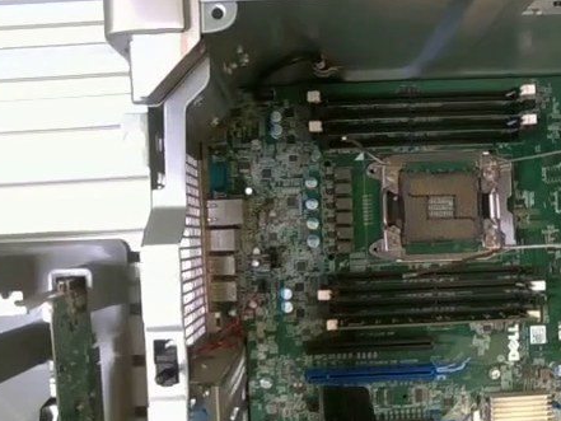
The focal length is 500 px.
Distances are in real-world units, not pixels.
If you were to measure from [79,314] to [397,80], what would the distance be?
27.2 centimetres

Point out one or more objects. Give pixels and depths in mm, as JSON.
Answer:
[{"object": "motherboard", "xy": [448, 269], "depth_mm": 346}, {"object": "gpu", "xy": [75, 389], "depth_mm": 316}]

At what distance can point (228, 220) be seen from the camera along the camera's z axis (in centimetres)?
33.1

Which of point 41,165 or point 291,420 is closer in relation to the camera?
point 291,420

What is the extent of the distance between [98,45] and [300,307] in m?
0.249

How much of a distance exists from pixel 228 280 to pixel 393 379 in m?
0.136

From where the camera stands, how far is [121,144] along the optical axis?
38.8 centimetres

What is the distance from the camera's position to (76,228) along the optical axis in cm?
38.7

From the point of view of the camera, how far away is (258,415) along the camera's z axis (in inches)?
13.87

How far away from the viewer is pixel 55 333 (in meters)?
0.299

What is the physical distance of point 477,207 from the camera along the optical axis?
347mm

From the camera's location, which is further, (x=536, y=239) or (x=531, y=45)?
(x=536, y=239)

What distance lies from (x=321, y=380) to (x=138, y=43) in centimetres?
24.7

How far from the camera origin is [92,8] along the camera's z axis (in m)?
0.395

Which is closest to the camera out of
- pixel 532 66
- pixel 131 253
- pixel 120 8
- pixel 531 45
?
pixel 120 8

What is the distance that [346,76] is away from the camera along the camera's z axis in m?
0.353

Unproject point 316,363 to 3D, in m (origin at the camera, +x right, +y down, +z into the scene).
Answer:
(0.026, 0.109, 0.351)

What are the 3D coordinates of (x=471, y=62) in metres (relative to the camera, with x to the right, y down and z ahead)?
(0.125, -0.096, 0.328)
